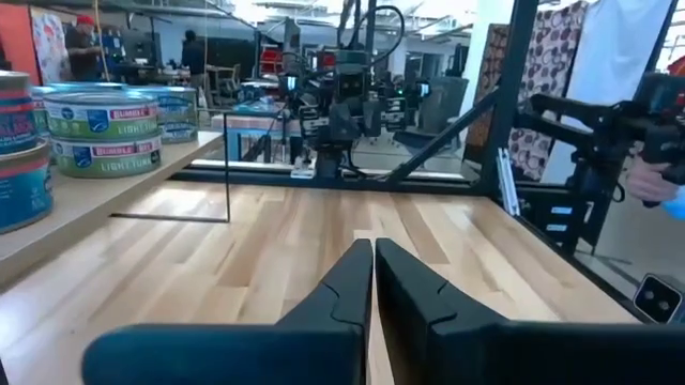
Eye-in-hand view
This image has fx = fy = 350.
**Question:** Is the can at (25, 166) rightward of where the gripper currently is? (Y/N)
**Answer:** N

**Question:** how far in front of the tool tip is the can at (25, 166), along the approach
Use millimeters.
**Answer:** 93 millimeters forward.

